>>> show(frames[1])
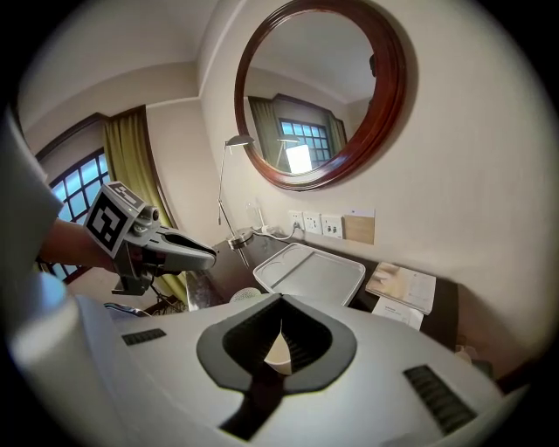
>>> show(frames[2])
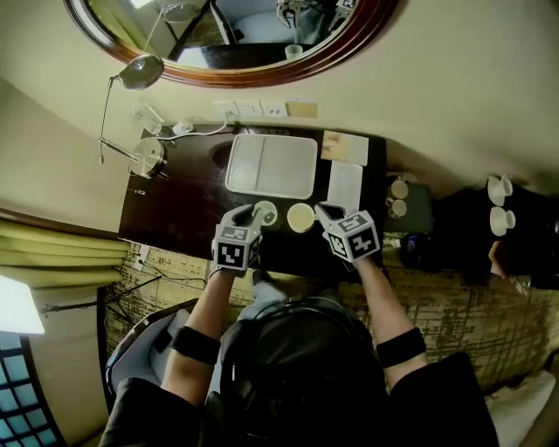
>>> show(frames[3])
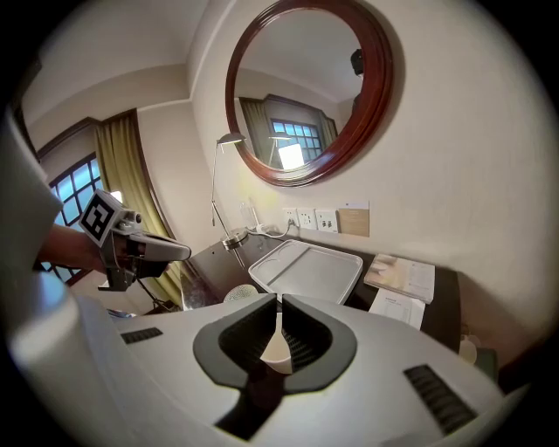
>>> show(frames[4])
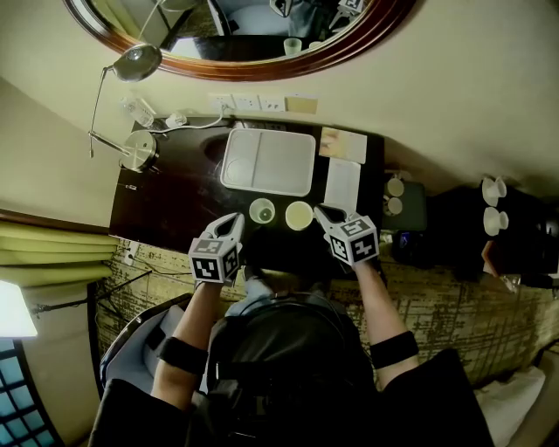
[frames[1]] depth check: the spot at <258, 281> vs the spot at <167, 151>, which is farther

spot at <167, 151>

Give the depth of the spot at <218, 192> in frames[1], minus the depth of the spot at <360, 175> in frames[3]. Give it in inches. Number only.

38.4

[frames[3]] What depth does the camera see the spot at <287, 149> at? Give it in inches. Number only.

17.9

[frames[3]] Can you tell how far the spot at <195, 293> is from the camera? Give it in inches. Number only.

16.9

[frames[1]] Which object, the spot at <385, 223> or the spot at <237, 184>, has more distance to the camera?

spot at <237, 184>

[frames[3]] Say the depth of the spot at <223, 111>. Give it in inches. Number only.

25.5

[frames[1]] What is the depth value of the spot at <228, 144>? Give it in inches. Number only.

17.3

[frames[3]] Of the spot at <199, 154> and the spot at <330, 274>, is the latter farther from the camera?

nope

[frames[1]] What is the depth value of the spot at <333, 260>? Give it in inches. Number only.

16.6

